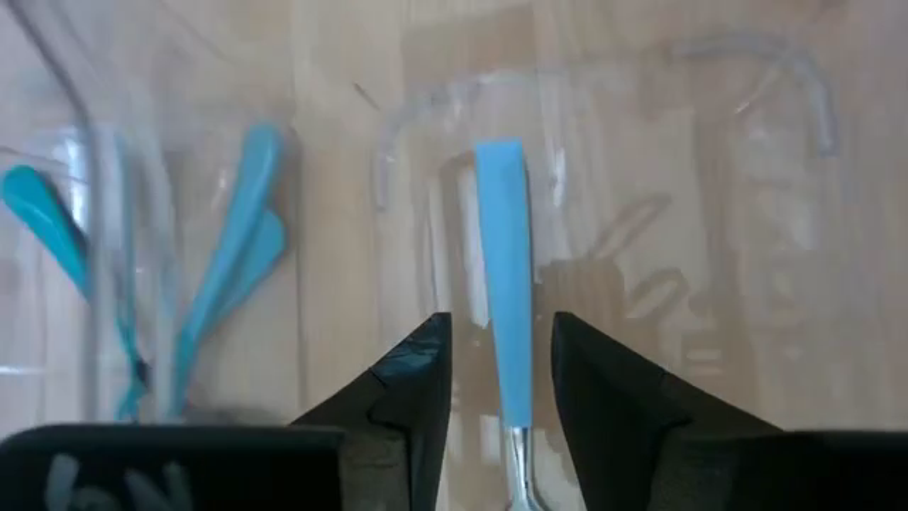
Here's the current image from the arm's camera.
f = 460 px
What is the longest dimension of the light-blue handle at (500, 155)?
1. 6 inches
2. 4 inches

2

